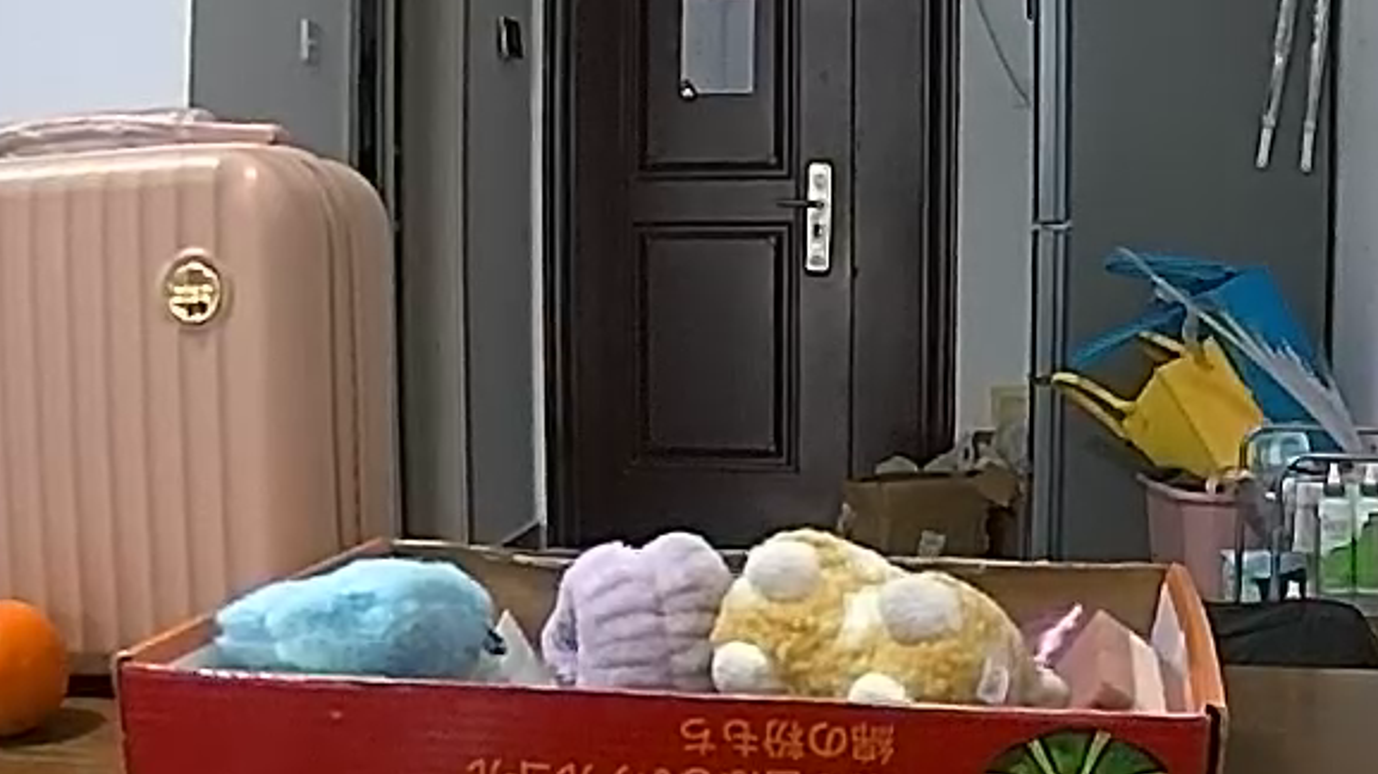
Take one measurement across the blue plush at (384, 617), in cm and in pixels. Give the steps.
True span ≈ 9.0 cm
Opposite edges: (223, 611), (495, 622)
Span in pixels = √((495 − 223)² + (622 − 611)²) = 272 px
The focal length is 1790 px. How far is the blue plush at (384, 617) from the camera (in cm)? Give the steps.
Distance from the camera = focal length × true span / span in pixels = 1790 × 9.0 / 272 = 59.2 cm
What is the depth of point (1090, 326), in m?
3.225
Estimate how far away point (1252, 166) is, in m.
3.144
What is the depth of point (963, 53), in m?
4.841
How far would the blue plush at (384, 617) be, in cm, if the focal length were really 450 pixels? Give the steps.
Distance from the camera = focal length × true span / span in pixels = 450 × 9.0 / 272 = 14.9 cm
